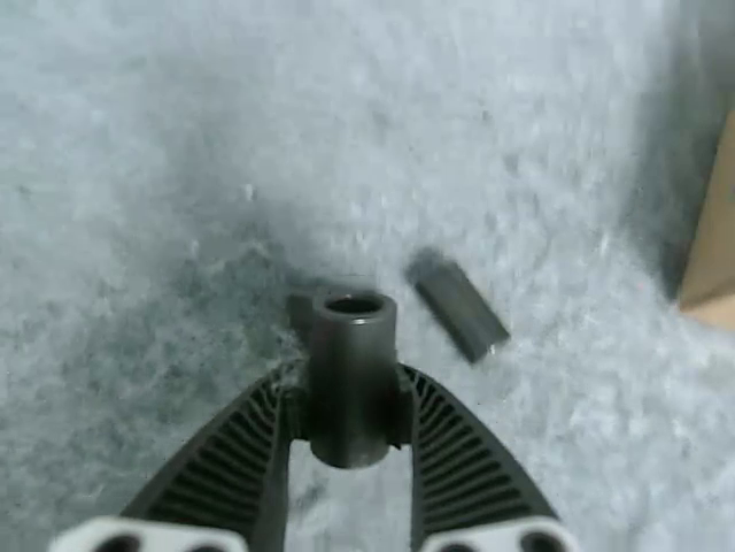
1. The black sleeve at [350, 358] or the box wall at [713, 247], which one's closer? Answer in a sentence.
Of the box wall at [713, 247] and the black sleeve at [350, 358], the one in front from the camera's view is the black sleeve.
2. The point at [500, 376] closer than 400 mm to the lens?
Yes.
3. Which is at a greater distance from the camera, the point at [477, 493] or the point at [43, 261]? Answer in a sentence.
Of the point at [477, 493] and the point at [43, 261], the one sitting further away is the point at [43, 261].
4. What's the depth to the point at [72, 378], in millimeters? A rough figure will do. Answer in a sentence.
Along the camera's viewing axis, the point at [72, 378] is 188 mm out.
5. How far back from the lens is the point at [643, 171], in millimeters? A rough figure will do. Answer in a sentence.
The point at [643, 171] appears at a camera distance of 202 mm.
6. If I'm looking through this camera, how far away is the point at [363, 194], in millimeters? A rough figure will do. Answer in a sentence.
From where the picture was taken, the point at [363, 194] is about 204 mm away.
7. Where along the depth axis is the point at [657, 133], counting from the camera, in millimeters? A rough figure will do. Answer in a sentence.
In camera coordinates, the point at [657, 133] has a depth of 207 mm.
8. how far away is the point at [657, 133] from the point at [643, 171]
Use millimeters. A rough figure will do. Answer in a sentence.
The distance separating the point at [643, 171] and the point at [657, 133] is roughly 18 mm.
